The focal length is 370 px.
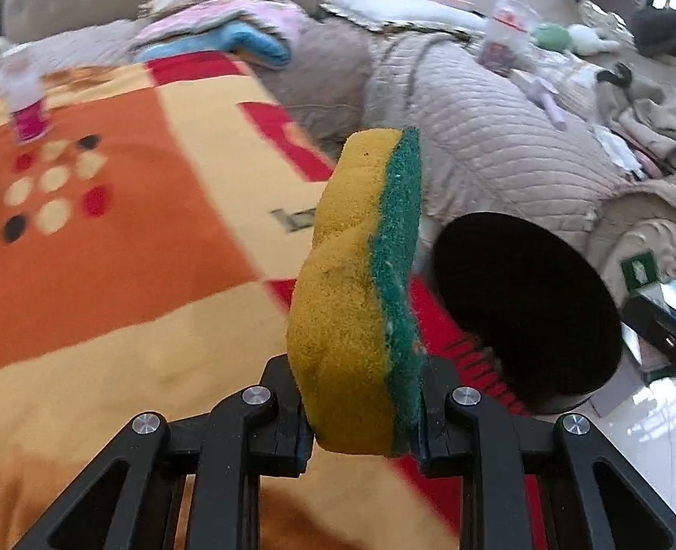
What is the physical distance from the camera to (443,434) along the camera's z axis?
2.79 inches

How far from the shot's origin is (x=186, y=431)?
72 millimetres

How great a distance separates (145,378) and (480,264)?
12.24 inches

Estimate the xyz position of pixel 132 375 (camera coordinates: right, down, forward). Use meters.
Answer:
(-0.107, 0.054, 0.164)

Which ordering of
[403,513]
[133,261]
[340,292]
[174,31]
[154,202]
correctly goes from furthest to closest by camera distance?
[174,31]
[154,202]
[133,261]
[403,513]
[340,292]

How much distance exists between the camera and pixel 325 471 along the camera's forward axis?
15.1 centimetres

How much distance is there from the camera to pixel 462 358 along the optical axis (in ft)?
0.678

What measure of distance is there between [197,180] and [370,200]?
223mm

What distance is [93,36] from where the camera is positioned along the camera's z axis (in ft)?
2.683

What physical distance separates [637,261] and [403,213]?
174mm

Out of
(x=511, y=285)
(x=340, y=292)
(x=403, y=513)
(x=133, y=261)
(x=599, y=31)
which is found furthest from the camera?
(x=599, y=31)

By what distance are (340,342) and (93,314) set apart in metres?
0.185

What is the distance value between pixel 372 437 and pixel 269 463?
0.023 meters

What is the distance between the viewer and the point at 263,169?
288 mm

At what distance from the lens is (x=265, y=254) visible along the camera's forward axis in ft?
0.748

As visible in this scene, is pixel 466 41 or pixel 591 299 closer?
pixel 591 299

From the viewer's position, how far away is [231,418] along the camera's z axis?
0.236ft

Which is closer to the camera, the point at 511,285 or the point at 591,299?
the point at 591,299

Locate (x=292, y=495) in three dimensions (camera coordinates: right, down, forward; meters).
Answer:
(-0.022, 0.099, 0.142)

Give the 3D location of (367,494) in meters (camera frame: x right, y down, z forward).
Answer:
(0.012, 0.101, 0.146)

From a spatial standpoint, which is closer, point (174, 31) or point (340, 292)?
point (340, 292)

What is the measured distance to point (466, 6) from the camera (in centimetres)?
123.5

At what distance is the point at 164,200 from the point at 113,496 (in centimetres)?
23.0
